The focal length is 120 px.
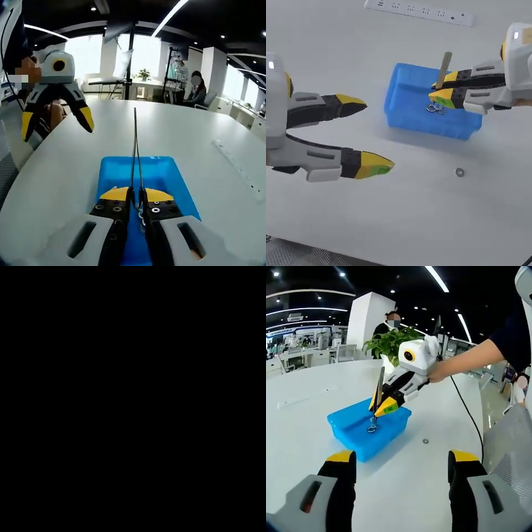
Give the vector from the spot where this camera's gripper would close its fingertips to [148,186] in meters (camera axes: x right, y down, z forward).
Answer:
(0.019, 0.032, 0.069)

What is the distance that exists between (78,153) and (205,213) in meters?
0.30

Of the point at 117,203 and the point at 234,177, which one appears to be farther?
the point at 234,177

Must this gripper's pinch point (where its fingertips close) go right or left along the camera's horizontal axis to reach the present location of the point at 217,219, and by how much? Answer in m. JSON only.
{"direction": "right", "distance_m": 0.140}

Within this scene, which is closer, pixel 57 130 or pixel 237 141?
pixel 57 130

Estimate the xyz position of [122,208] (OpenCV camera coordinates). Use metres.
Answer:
(-0.008, 0.052, 0.070)

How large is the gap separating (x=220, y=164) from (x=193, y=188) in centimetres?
13.7

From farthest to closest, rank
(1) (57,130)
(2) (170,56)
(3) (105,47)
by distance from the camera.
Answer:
(3) (105,47)
(2) (170,56)
(1) (57,130)

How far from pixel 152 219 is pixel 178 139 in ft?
1.06

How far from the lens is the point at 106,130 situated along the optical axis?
366mm

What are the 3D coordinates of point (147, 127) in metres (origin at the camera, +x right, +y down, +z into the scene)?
(0.052, -0.021, 0.413)

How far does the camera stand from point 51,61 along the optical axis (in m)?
0.14

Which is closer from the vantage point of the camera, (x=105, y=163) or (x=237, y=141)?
(x=105, y=163)

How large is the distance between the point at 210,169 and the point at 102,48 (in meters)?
4.60

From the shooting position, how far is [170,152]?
0.29m

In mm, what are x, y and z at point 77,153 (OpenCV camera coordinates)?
(-136, 48, 259)

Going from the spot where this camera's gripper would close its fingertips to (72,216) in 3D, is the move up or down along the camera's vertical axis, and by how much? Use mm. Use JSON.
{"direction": "down", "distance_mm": 60}

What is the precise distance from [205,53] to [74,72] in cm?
474.7

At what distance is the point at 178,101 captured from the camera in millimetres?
2245

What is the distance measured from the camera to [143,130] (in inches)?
15.23

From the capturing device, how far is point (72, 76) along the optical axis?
197 mm

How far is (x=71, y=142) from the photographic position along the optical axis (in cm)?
29.3

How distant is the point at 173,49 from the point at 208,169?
2.02 meters

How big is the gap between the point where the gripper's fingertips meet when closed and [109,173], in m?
0.08

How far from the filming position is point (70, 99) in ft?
0.64

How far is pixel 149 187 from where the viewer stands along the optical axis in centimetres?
19.2

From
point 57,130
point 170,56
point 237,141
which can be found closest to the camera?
point 57,130
